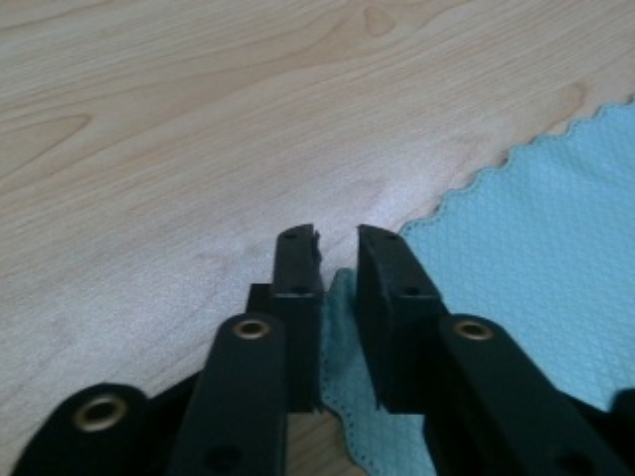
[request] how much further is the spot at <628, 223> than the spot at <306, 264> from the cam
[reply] 0.048 meters
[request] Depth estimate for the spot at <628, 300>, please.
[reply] 0.119 meters
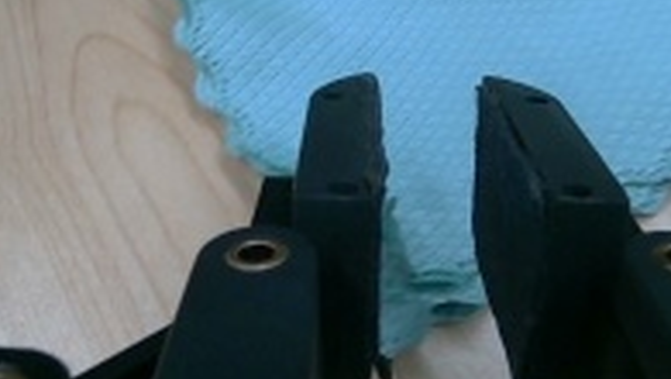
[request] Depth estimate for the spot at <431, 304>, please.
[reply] 0.123 meters
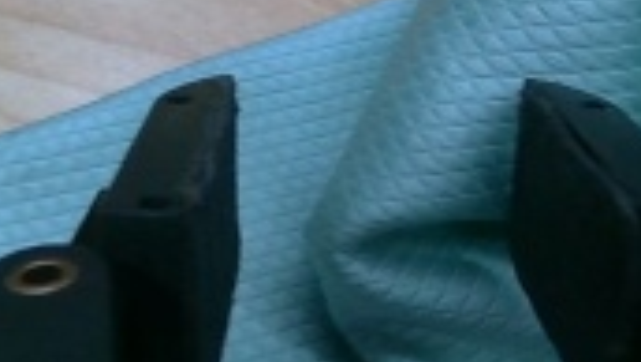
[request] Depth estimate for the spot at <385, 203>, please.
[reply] 0.099 meters
